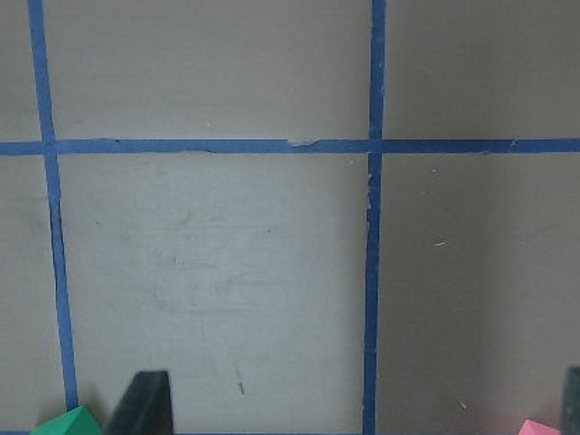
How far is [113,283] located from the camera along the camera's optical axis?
504 mm

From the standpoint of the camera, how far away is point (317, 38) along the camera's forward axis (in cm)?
45.5

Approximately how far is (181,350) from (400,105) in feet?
0.824

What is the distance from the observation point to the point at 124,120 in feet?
1.562

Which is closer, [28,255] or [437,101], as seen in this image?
[437,101]

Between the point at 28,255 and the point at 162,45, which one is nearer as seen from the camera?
the point at 162,45

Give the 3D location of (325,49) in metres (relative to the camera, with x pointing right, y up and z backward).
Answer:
(0.025, 0.118, -0.457)

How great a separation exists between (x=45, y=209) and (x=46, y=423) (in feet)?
0.569

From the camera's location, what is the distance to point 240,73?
464 millimetres

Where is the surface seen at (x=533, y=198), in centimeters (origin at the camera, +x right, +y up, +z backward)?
(17.8, 1.4, -47.1)

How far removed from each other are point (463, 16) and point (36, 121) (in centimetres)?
31.2

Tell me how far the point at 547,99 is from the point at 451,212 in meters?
0.104

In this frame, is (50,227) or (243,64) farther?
(50,227)

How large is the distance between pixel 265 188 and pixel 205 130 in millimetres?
60

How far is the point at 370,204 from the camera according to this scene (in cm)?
47.9

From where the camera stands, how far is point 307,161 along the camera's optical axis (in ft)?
1.558

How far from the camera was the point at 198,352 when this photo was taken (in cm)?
51.3

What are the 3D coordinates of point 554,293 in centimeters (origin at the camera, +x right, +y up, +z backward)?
(20.0, -5.8, -48.6)

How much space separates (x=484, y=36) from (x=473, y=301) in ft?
0.638

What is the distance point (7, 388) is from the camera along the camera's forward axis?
52.8cm

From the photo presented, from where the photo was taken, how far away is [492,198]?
0.472m
